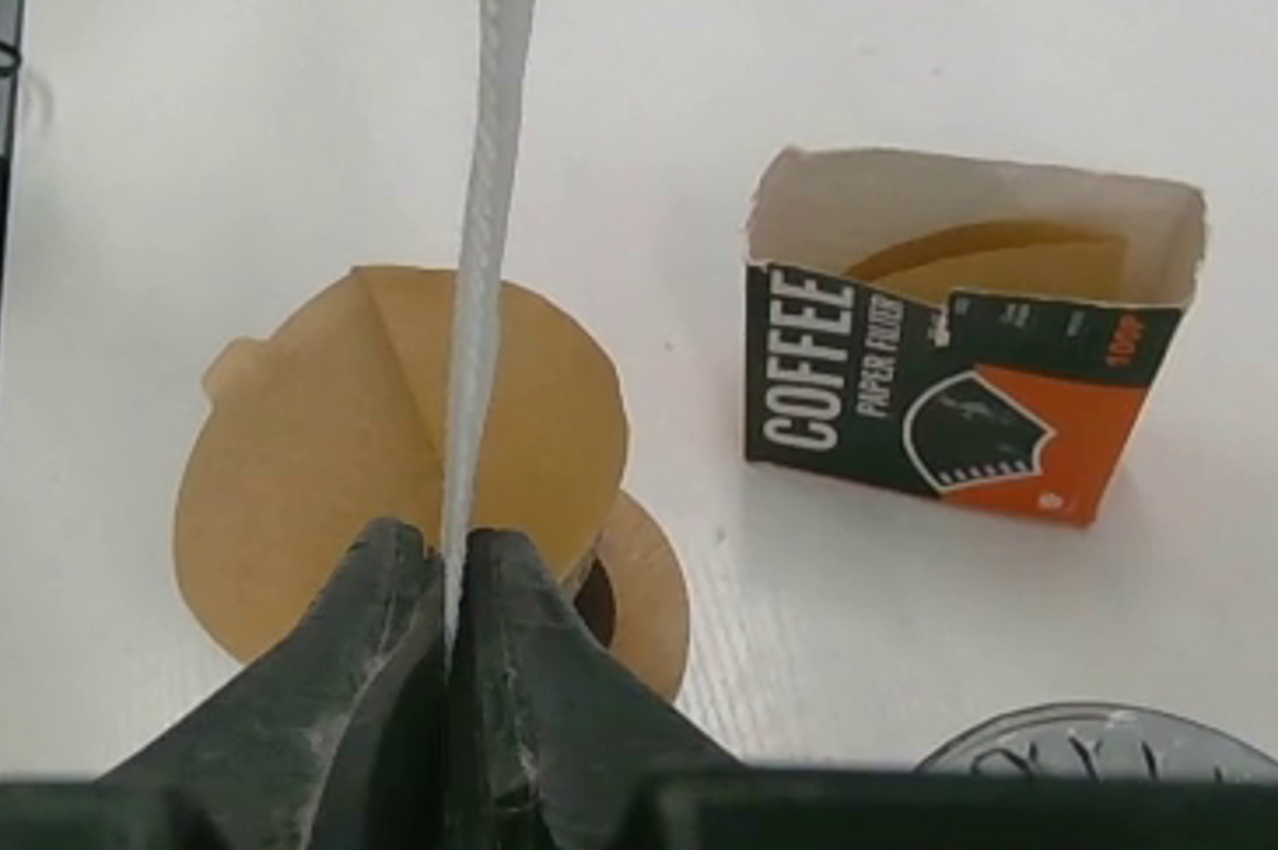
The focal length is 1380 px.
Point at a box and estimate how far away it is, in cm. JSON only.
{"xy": [957, 320], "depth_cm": 44.0}
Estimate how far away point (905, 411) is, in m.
0.491
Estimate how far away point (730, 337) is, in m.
0.586
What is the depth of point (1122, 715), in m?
0.285
